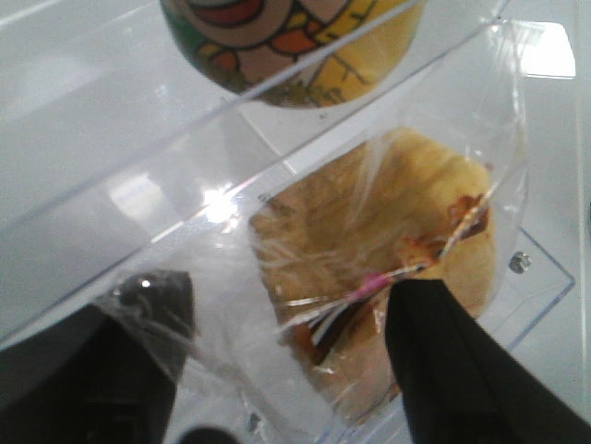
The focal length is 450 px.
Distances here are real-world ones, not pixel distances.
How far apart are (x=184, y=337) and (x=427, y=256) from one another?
0.072 m

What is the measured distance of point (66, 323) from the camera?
0.086 meters

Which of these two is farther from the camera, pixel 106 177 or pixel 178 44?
pixel 106 177

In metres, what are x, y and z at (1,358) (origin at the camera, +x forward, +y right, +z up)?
(0.074, -0.048, -0.026)

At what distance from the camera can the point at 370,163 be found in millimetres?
154

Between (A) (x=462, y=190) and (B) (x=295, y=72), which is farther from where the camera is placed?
(A) (x=462, y=190)

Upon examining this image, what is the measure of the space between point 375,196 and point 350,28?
0.209 ft

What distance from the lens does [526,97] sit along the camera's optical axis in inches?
15.28

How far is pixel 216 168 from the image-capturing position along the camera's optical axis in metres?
0.326

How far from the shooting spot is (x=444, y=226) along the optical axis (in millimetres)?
135

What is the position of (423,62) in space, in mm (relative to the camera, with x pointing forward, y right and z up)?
(394, 110, 120)

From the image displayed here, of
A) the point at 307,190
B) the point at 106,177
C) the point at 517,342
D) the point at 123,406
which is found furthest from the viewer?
the point at 106,177

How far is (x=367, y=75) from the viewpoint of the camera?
4.38 inches

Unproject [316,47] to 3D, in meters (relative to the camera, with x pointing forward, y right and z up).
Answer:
(0.094, 0.004, 0.032)

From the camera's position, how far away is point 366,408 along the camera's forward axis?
0.144 meters

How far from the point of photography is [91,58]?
1.184 ft

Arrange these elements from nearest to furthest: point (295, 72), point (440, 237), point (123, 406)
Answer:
point (123, 406)
point (295, 72)
point (440, 237)

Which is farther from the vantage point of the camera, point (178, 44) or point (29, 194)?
point (29, 194)

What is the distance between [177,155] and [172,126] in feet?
0.087

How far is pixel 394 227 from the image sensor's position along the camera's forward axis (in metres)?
0.137

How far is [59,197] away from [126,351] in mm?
253

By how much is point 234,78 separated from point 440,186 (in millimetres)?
74

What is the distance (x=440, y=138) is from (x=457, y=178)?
23.2 centimetres
